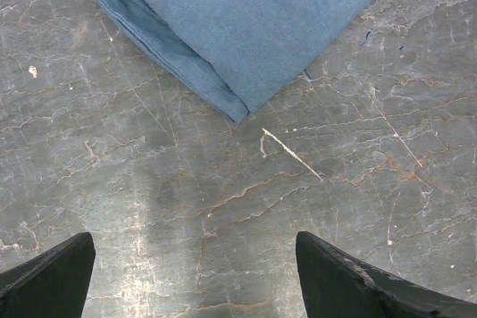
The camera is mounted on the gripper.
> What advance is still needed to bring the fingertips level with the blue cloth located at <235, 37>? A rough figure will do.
About 181 millimeters
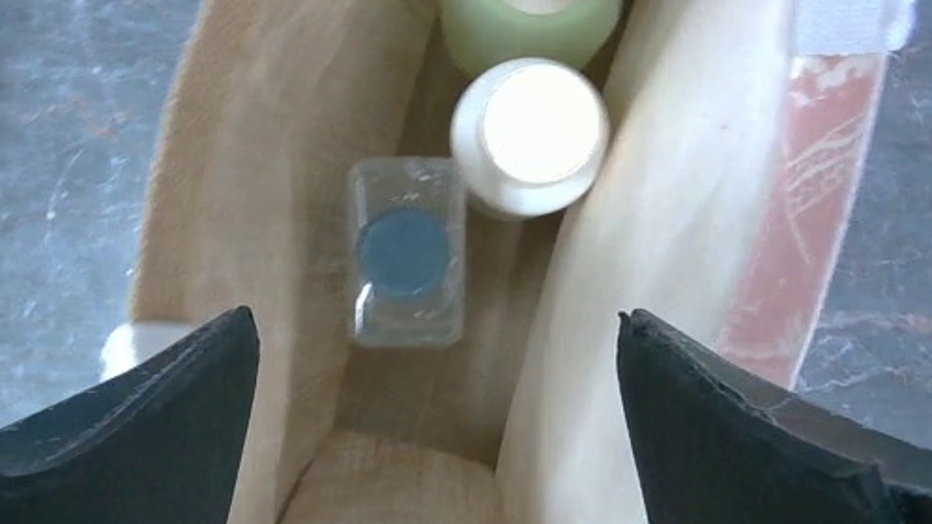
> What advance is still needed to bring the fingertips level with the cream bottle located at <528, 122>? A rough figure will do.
About 141 millimeters
